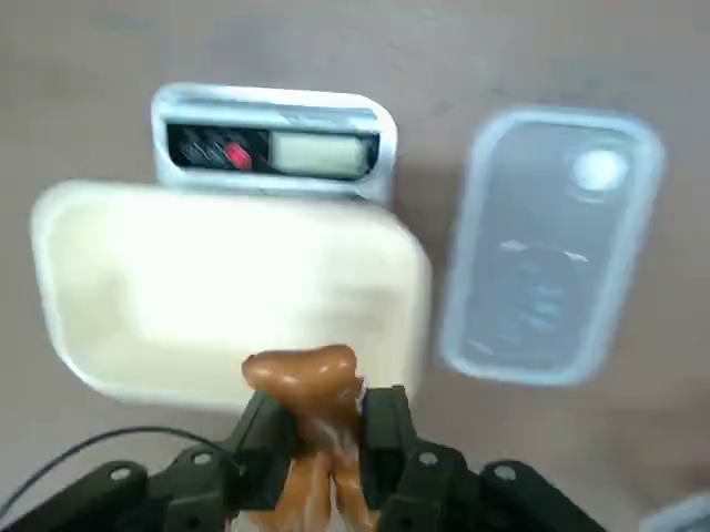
Input: What's the range from the camera to the small display @ (272, 149)? A rough figure will do. Don't use digits.
Output: twenty-seven centimetres
Input: What's the distance from my viewpoint to pixel (518, 200)? A rough figure will do. Don't use digits.
Output: twenty-eight centimetres
Input: What's the depth to pixel (316, 261)? A rough figure will do. Don't use digits.
Output: twenty-seven centimetres
